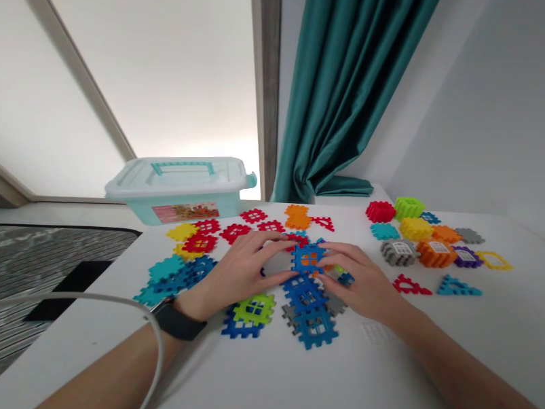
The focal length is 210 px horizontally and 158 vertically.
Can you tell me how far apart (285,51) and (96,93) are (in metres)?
0.841

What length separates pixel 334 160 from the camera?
97.4 cm

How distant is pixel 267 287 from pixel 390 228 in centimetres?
32.9

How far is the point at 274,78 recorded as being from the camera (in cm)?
78.9

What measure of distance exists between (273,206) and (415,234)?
0.336m

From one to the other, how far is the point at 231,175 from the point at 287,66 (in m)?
0.702

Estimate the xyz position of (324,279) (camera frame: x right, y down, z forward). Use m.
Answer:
(0.075, 0.139, 0.302)

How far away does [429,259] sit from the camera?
1.219 ft

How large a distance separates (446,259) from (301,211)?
315 millimetres

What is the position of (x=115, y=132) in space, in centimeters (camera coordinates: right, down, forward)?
(-75.9, -47.6, 111.5)

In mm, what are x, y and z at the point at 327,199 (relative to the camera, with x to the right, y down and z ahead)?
(268, -33, 1007)

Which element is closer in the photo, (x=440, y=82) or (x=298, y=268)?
(x=298, y=268)

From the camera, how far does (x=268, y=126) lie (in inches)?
38.10

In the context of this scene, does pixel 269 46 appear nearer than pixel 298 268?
No

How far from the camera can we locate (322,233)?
0.470m

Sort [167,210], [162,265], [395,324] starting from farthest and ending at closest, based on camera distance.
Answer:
[167,210], [162,265], [395,324]

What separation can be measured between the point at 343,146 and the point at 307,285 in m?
0.754

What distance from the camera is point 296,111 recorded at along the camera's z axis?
2.471 feet

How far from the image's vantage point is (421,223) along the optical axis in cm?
42.2

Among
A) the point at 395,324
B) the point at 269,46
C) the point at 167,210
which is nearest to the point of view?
the point at 395,324

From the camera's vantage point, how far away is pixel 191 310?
274mm

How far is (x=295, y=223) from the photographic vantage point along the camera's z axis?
487 millimetres

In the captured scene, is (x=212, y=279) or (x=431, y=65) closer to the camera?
(x=212, y=279)
